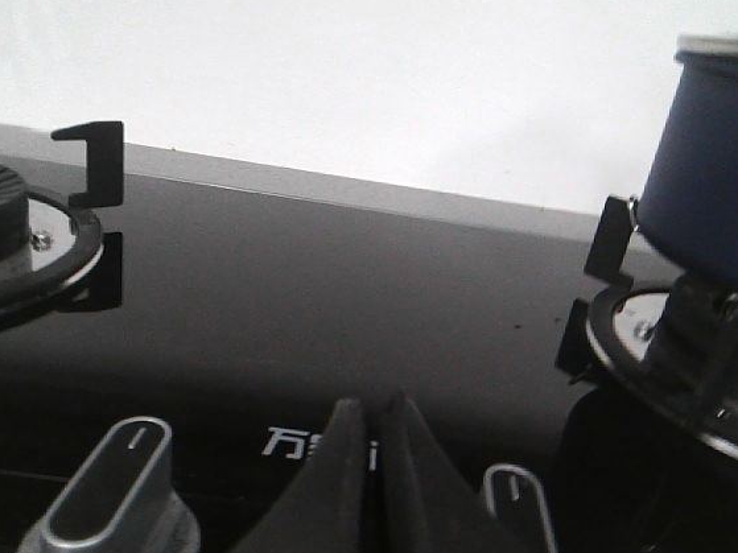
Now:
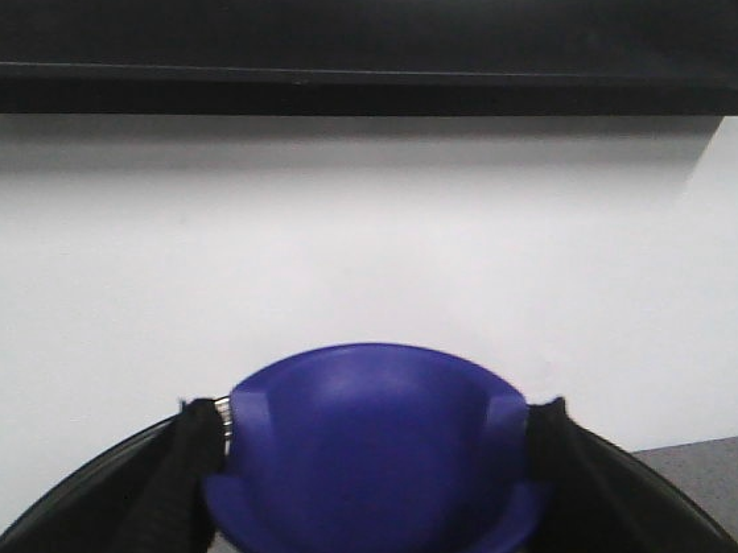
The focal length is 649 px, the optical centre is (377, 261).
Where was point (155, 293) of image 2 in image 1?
out of view
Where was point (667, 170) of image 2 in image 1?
out of view
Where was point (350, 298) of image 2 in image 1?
[594, 1]
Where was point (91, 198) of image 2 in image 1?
out of view
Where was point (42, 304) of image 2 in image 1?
out of view
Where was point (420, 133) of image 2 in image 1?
out of view
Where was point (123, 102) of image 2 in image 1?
out of view
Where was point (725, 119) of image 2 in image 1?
out of view
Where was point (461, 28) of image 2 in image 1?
out of view
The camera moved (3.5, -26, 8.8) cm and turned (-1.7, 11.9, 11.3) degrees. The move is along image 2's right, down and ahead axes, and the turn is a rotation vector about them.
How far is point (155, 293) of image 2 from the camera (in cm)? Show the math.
In image 1: out of view, so can't triangulate
Estimated depth: about 39.5 cm
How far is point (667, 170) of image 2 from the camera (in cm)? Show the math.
In image 1: out of view, so can't triangulate
Estimated depth: about 46.1 cm
